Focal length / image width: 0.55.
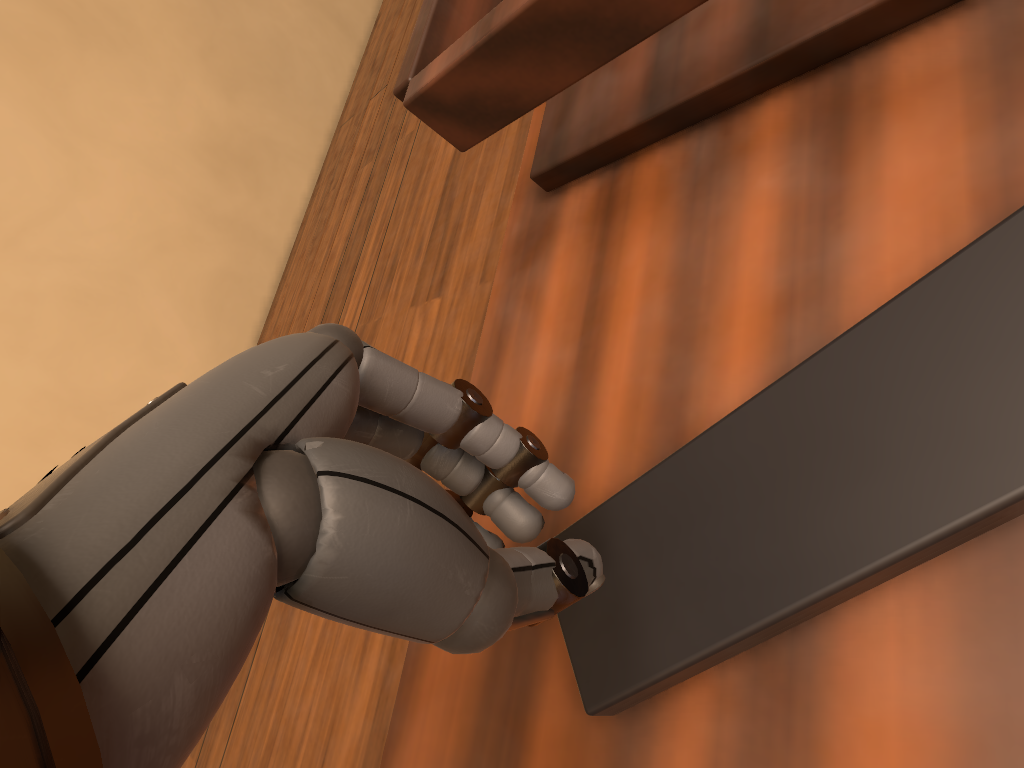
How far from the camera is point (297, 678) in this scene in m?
1.146

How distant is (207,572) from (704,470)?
138 millimetres

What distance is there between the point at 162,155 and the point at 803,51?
7.745 ft

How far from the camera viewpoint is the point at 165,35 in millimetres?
2066

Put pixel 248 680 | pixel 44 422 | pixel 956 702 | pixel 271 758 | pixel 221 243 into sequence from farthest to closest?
pixel 221 243, pixel 44 422, pixel 248 680, pixel 271 758, pixel 956 702

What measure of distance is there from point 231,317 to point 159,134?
673mm

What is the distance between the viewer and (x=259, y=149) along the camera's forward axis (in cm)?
226.1

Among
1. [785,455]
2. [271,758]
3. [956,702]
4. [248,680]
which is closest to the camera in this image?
[956,702]

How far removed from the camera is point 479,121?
0.798 feet

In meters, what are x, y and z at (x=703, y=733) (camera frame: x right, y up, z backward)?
(0.052, -0.095, -0.155)

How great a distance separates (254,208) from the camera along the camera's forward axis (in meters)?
2.226

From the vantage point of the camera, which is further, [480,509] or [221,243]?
[221,243]

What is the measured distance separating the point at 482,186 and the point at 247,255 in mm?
1272

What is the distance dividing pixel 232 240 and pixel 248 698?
62.87 inches

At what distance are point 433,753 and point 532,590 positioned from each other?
6.01 inches

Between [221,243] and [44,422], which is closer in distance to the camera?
[44,422]

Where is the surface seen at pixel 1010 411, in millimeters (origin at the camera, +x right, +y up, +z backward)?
(106, -6, -122)

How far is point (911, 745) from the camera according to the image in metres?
0.124

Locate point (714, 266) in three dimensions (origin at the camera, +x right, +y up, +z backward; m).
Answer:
(0.074, 0.043, -0.209)

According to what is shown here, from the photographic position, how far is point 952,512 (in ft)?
0.402

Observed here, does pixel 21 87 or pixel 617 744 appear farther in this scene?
pixel 21 87

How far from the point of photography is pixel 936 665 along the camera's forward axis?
4.97 inches

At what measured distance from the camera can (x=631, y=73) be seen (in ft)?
0.862
